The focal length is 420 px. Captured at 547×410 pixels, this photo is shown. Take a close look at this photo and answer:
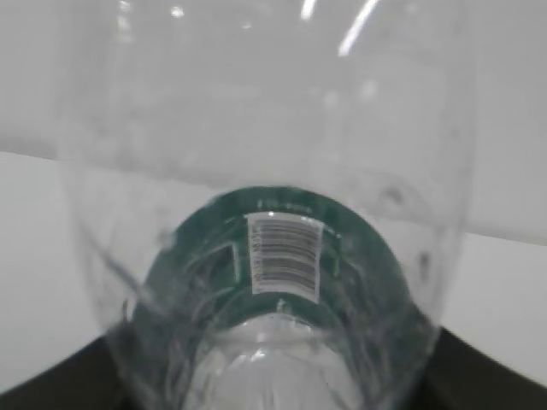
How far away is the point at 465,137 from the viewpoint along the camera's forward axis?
1.200 ft

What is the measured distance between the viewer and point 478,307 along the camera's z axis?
0.967ft

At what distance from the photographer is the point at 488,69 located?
32.8 cm

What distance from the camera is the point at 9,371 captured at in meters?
0.219

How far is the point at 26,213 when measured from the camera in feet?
1.089

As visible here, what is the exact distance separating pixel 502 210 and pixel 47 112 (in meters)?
0.436

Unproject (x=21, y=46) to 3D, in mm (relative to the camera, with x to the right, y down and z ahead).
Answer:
(-221, -125, 369)

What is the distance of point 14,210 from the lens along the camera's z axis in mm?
334

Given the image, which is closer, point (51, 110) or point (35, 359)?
point (35, 359)

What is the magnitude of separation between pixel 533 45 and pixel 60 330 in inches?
14.75

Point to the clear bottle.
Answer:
[273, 127]

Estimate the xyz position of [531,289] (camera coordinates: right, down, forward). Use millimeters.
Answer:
(191, 74, 316)

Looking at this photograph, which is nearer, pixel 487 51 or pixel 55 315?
pixel 55 315

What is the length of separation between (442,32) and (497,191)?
15.0 centimetres

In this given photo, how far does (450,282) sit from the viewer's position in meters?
0.321

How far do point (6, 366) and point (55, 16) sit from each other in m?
0.276

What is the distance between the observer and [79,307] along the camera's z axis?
0.260 meters

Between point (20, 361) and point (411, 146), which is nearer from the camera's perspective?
point (20, 361)
